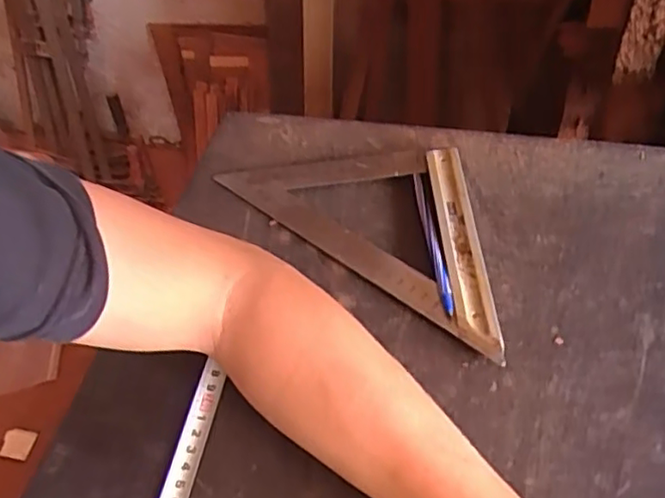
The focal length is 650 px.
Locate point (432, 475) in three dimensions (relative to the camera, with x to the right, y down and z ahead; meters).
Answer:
(0.046, 0.104, 0.298)

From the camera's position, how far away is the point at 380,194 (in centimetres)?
49.3

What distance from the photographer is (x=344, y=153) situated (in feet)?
1.688

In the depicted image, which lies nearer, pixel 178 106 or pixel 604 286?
pixel 604 286

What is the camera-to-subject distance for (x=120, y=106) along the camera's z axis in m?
1.583

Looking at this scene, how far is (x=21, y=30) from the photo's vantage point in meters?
1.421

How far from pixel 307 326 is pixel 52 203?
0.441ft

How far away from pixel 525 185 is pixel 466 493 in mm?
268

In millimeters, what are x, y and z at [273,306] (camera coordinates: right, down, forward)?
(-31, 30, 341)

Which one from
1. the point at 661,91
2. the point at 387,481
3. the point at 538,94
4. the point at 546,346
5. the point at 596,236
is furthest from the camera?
the point at 538,94

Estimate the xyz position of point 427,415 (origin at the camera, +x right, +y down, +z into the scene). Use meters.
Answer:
(0.047, 0.083, 0.325)

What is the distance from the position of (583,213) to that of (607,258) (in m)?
0.046

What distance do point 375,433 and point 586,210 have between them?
25.8 centimetres

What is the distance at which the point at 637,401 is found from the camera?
0.372 m

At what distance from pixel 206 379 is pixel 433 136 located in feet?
0.868

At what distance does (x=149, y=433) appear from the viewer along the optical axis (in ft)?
1.266

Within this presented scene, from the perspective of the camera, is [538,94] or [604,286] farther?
[538,94]

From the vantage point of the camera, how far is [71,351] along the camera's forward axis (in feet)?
4.272

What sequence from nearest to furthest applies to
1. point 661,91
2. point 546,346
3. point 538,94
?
point 546,346 < point 661,91 < point 538,94

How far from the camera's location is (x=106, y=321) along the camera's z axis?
31.3cm

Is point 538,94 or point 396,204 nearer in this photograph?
point 396,204

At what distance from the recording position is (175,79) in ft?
4.888

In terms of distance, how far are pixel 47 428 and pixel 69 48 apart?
797mm
